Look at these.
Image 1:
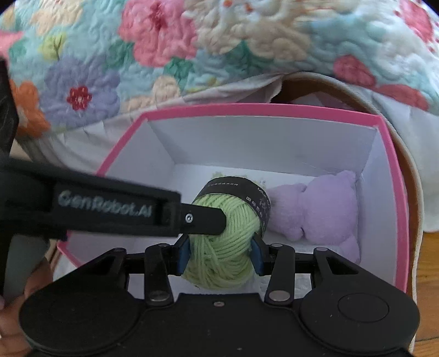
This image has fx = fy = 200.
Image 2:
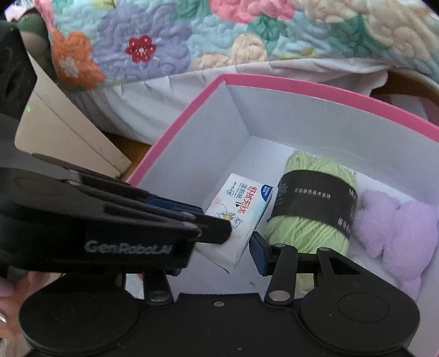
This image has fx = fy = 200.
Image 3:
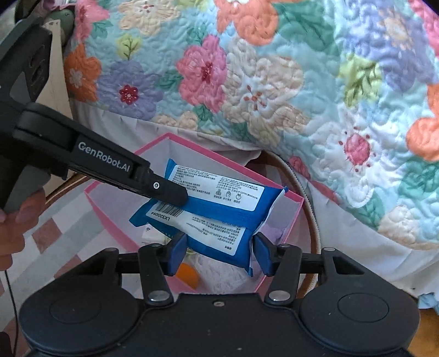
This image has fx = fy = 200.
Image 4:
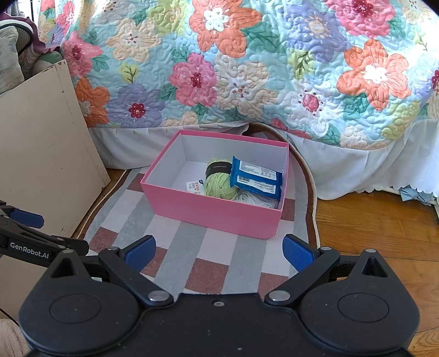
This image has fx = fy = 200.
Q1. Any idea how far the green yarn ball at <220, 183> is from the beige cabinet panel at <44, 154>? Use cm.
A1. 40.5

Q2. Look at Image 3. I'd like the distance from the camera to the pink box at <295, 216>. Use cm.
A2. 27.3

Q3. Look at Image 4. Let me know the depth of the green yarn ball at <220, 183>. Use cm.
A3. 43.6

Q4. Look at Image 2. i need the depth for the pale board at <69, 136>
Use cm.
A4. 27.6

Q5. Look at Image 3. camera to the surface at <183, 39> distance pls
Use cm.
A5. 33.3

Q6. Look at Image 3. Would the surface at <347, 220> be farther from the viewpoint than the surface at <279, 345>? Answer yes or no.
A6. Yes

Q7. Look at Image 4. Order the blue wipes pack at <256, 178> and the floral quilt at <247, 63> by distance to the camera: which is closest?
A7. floral quilt

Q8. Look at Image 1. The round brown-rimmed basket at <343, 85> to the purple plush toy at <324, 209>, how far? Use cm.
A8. 12.5

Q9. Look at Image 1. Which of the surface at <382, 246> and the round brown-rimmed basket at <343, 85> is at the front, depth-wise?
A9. surface at <382, 246>

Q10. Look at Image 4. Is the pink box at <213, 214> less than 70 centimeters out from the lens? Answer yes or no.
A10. Yes

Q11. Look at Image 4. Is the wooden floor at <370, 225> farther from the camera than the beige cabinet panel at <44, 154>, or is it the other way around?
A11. wooden floor

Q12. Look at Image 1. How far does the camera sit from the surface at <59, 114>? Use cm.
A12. 26.0

